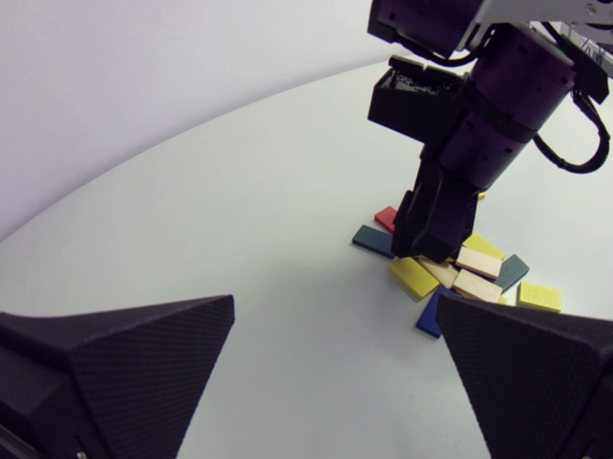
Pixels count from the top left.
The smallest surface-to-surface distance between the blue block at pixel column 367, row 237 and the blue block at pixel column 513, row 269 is 10 cm.
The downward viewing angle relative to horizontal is 46°.
